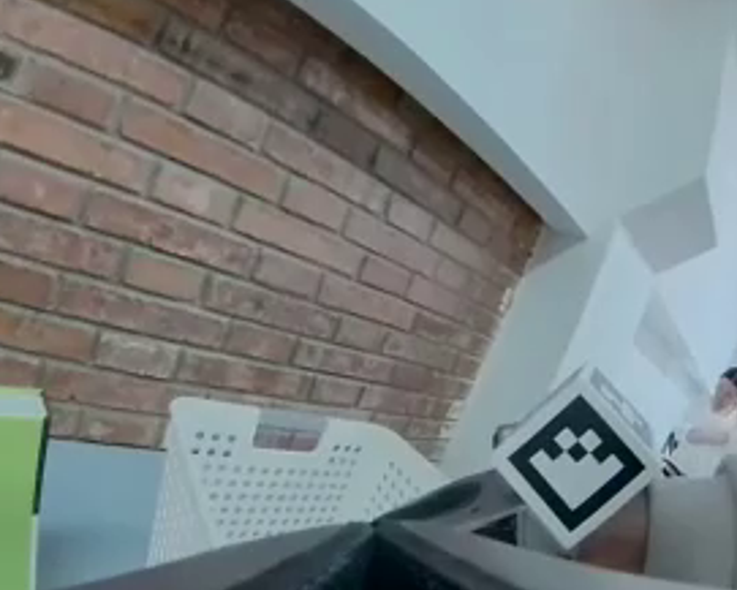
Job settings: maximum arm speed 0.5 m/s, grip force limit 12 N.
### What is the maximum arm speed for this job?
The maximum arm speed is 0.5 m/s.

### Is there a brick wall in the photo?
Yes, there is.

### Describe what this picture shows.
A tilted view shows a brick wall with a white perforated plastic basket in front of it, a bright green object at the left, and a black-and-white patterned marker on a white block at the right, with dark gripper parts at the bottom.

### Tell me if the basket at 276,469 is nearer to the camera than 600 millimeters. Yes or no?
yes

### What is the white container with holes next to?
The brick wall.

